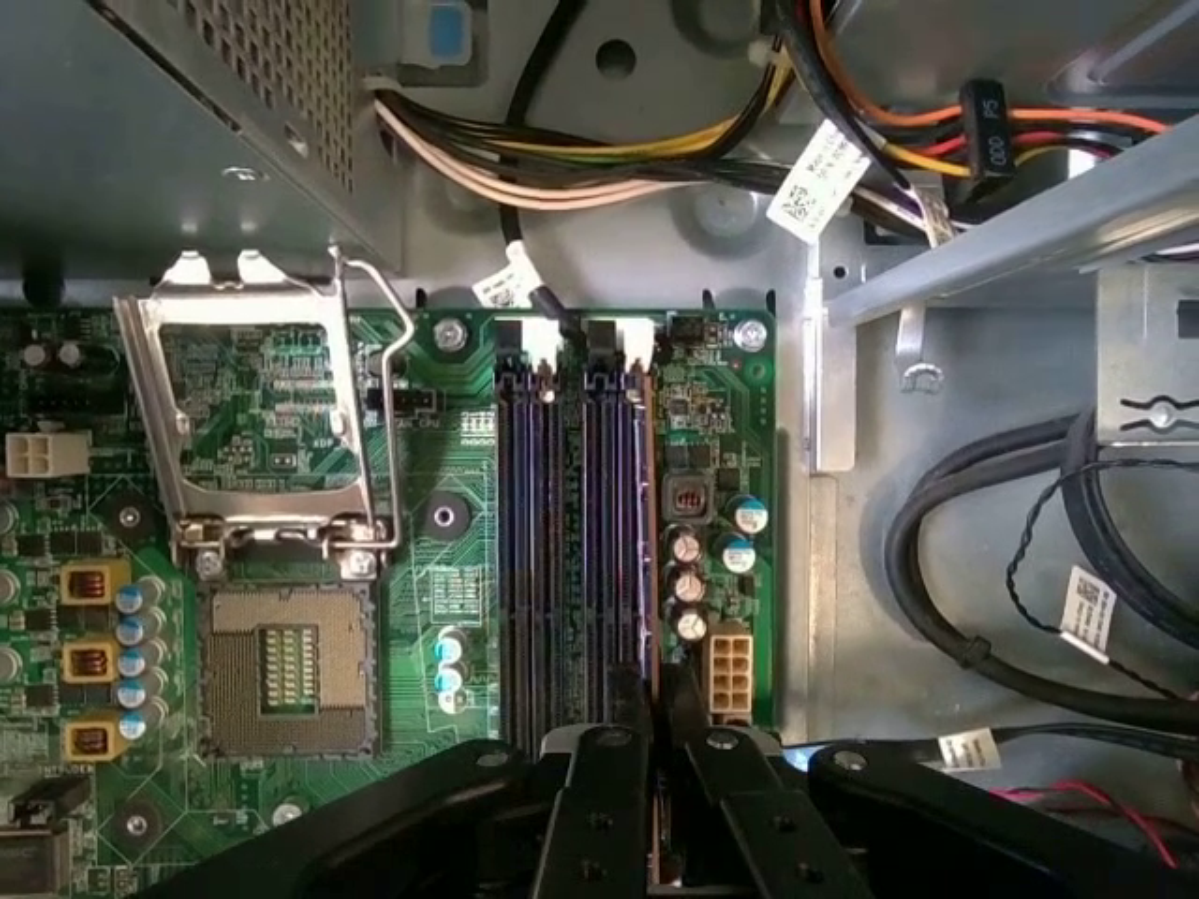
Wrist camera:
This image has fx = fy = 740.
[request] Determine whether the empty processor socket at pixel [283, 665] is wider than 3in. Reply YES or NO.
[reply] NO
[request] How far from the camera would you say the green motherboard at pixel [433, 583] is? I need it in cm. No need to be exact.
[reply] approximately 18cm
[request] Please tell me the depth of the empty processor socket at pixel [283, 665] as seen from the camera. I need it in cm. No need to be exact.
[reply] approximately 18cm
